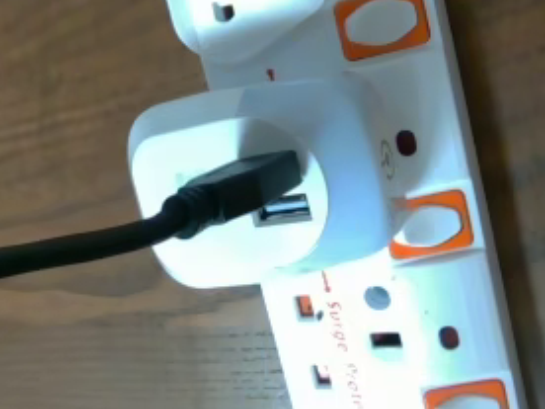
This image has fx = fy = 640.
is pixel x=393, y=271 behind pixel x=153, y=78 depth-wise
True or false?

false

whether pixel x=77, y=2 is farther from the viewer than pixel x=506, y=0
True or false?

true

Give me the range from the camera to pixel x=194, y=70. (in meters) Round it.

0.21 m

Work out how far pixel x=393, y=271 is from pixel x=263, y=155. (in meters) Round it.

0.06 m

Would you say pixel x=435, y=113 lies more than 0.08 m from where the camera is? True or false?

true

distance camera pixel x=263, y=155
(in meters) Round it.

0.14 m

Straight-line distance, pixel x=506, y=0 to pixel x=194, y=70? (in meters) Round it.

0.10 m

